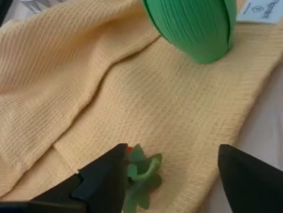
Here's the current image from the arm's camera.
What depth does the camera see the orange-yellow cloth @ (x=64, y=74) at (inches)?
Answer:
The camera is 9.0 inches from the orange-yellow cloth @ (x=64, y=74).
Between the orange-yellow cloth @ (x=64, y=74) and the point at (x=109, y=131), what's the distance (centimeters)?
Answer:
Estimated: 8.9 centimeters.
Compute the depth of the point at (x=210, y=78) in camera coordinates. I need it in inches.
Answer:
Somewhere near 6.4 inches.
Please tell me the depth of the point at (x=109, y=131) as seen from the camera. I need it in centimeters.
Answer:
The point at (x=109, y=131) sits about 17.6 centimeters away.
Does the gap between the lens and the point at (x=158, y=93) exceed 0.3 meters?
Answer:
No
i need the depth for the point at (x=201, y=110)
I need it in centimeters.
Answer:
Somewhere near 15.4 centimeters.
